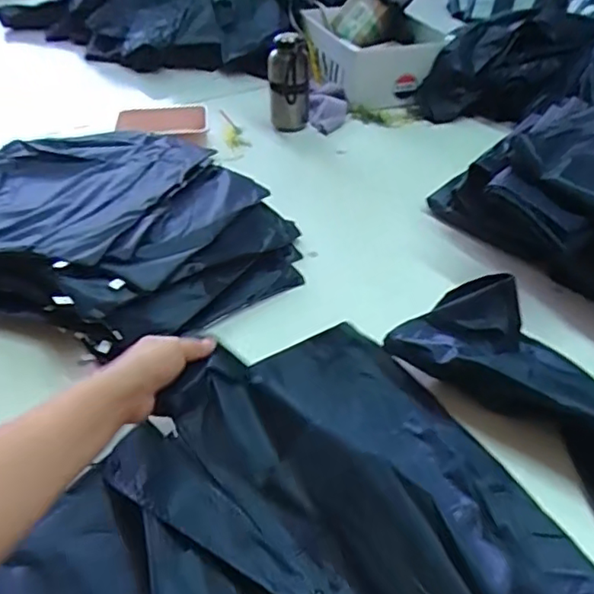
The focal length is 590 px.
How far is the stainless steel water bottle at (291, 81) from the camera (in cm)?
117.7
